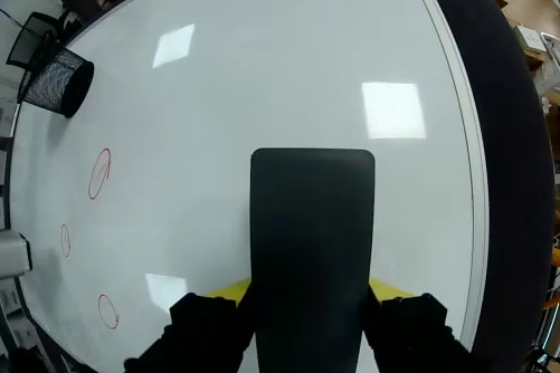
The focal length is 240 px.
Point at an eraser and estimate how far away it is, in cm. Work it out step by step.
Location: (311, 249)
Edge pixels: (250, 263), (369, 267)
Size in the image = sqrt((369 - 250)**2 + (267 - 263)**2) = 119 px
Actual size ~ 4.7 cm
Depth = focal length * actual size / size in the image = 240 * 4.7 / 119 = 9.5 cm
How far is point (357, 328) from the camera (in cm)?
8.9
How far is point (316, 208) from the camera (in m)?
0.088
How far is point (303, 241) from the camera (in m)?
0.088
